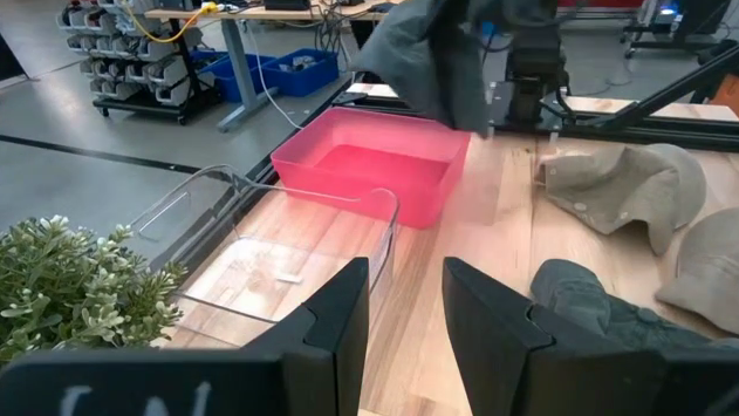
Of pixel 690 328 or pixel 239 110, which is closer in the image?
pixel 690 328

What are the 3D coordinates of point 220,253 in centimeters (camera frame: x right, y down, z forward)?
(-19.4, 6.0, 49.6)

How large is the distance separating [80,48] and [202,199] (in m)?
3.184

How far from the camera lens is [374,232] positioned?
50.8 cm

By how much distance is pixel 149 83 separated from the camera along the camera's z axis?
107.38 inches

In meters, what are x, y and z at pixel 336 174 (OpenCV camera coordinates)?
(-0.043, -0.045, 0.504)

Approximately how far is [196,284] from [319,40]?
3.495 m

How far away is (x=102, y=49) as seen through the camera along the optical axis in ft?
8.842

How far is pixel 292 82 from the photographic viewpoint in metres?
3.075

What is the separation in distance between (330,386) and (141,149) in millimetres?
3045

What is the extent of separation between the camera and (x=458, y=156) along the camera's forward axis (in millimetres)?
542

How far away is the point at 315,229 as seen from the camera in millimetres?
521

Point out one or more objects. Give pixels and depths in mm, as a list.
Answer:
- pink bin [368,163]: 644 mm

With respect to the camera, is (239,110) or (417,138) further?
(239,110)

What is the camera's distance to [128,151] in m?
2.611

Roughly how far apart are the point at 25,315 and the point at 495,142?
0.642 m

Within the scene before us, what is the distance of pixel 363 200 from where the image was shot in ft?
1.678
